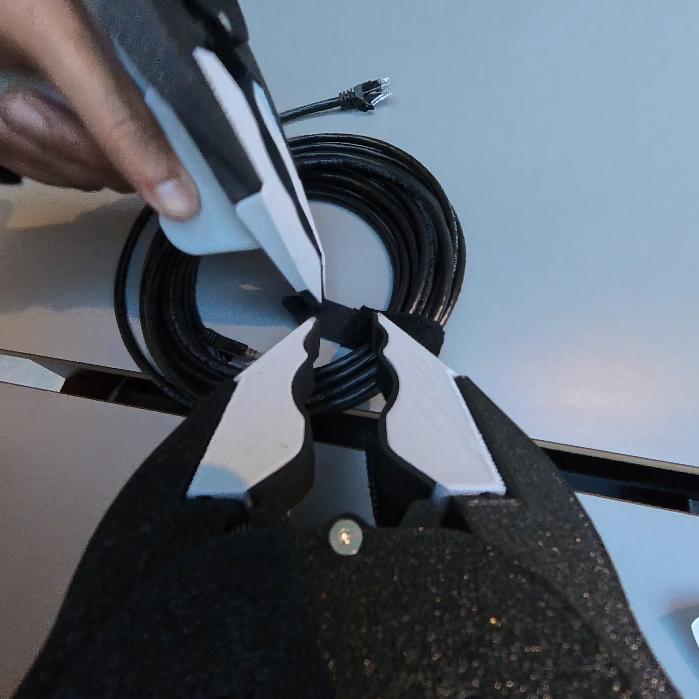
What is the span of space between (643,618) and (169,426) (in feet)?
0.766

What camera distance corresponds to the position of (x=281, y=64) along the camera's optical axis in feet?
0.876

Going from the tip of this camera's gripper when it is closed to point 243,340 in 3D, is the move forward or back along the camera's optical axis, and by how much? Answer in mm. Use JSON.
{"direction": "forward", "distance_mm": 28}

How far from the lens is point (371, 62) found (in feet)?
0.831

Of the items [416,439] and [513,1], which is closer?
[416,439]

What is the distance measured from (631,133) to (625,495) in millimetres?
229

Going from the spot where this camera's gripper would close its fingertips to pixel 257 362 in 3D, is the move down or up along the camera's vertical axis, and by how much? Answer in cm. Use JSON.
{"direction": "down", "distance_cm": 1.9}

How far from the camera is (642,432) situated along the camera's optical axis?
5.45 inches

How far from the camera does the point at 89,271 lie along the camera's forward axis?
212 mm

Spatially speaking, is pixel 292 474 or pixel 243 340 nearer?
pixel 292 474

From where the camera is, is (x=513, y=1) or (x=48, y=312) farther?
(x=513, y=1)

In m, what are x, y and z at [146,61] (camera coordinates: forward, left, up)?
(0.080, 0.056, 0.079)

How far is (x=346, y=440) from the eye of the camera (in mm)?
157

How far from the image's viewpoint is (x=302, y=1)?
0.297 metres

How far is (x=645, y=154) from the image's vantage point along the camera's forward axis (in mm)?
189

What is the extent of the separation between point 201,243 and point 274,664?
5.61 inches

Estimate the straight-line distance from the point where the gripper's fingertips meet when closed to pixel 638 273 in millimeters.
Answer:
165

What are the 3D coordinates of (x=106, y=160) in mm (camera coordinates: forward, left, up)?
(122, 101, 78)

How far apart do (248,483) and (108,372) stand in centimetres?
18.0

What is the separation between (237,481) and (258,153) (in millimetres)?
112

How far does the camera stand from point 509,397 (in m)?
0.151

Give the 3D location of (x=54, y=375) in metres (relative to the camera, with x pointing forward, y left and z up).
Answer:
(0.193, 0.195, -0.017)

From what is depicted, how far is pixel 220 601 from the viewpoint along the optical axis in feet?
0.145

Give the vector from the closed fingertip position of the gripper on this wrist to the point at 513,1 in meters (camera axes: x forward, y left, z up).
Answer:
(0.104, -0.144, 0.289)

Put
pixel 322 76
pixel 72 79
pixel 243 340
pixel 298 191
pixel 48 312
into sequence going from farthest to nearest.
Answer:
pixel 322 76, pixel 48 312, pixel 243 340, pixel 298 191, pixel 72 79

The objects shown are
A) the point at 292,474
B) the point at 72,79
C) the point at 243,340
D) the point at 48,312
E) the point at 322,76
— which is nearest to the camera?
the point at 292,474

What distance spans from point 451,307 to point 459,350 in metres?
0.024
